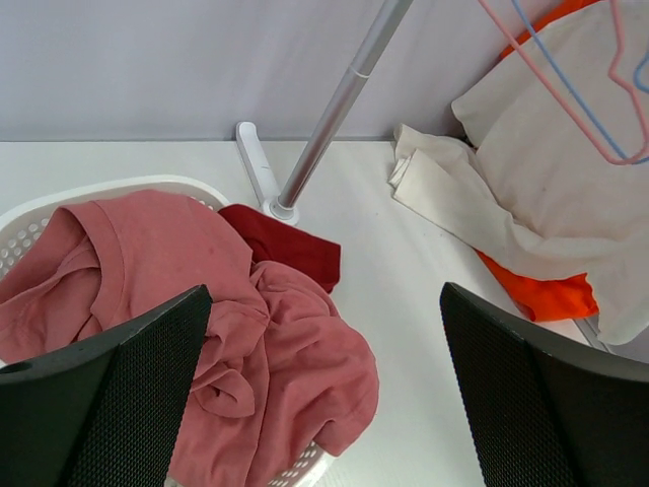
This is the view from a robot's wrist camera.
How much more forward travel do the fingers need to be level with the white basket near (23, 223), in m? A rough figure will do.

Roughly 0.17 m ahead of the tips.

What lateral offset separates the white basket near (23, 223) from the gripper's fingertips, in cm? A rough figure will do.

Best guess: 29 cm to the left.

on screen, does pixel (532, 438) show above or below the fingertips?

In the image, pixel (532, 438) is below the fingertips.

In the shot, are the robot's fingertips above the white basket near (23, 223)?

No.

